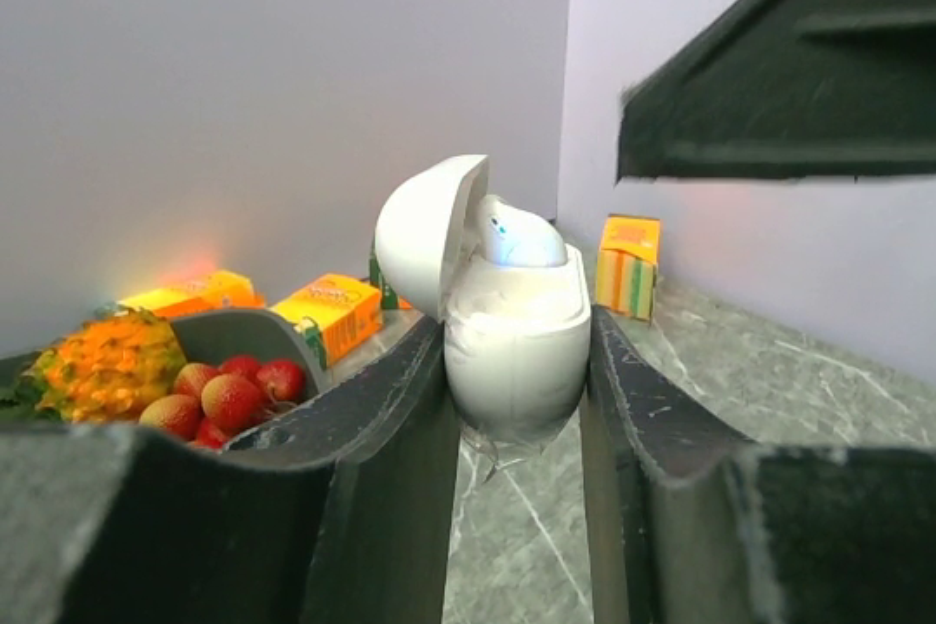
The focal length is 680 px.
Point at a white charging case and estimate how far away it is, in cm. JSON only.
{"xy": [514, 320], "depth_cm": 10.5}
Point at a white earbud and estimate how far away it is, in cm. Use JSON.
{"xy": [518, 240], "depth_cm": 13.5}
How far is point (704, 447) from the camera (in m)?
0.074
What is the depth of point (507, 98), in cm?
90.5
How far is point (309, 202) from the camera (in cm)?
75.5
